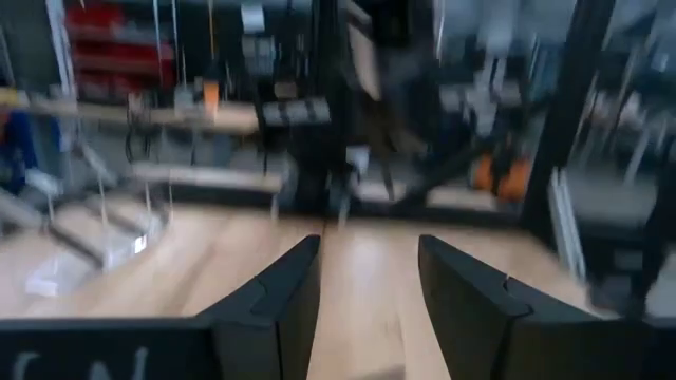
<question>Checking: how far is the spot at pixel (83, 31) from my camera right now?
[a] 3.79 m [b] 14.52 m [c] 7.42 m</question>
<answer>[a]</answer>
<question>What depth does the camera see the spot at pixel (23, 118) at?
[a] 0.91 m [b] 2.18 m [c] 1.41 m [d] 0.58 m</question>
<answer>[b]</answer>
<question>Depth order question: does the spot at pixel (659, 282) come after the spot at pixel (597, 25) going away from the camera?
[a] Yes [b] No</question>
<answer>[a]</answer>
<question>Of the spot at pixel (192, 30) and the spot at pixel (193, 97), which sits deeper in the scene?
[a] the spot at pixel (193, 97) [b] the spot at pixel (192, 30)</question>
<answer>[b]</answer>
